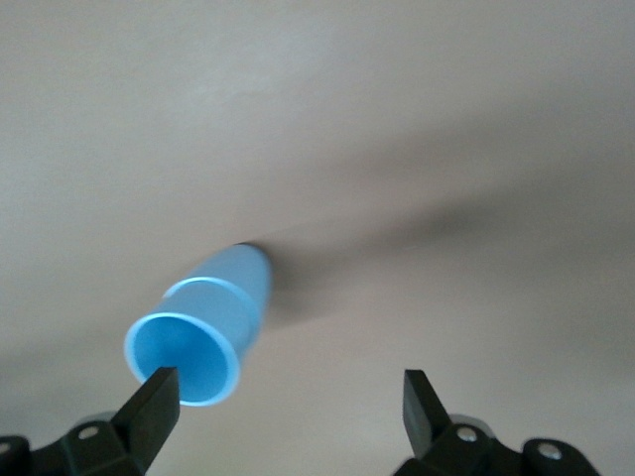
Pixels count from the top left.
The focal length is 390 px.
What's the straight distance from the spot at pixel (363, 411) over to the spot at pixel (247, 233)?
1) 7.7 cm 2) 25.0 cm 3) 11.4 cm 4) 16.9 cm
2) 25.0 cm
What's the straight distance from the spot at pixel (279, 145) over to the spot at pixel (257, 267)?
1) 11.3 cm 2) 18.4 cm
1) 11.3 cm
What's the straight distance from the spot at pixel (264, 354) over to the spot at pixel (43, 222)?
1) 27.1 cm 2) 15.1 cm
1) 27.1 cm
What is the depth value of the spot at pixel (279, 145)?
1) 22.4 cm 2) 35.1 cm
2) 35.1 cm
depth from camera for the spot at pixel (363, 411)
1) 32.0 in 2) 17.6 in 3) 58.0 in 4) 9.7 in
2) 17.6 in
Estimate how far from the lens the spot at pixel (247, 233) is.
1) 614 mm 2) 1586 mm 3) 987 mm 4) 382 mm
4) 382 mm
